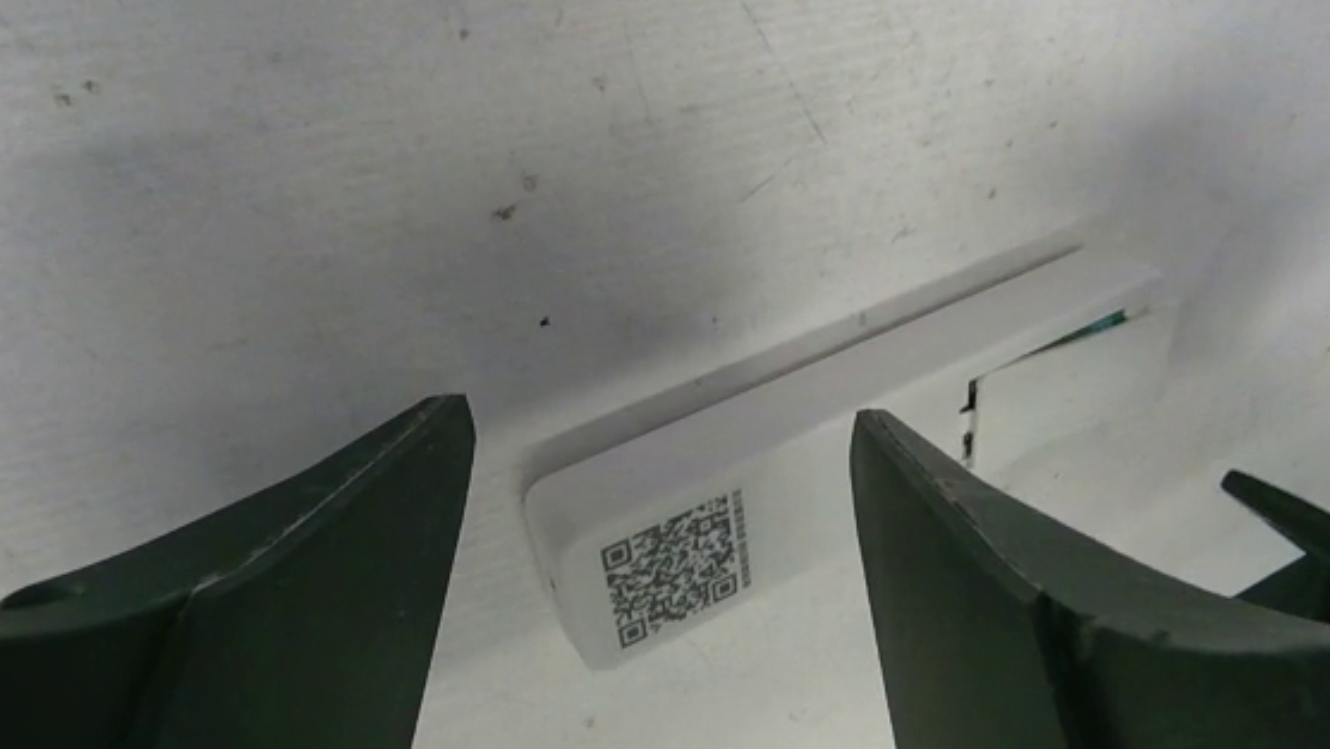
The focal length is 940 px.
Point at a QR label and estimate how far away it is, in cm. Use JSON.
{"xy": [680, 568], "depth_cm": 17.4}
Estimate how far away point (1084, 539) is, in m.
0.093
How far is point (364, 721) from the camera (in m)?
0.105
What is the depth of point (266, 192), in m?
0.133
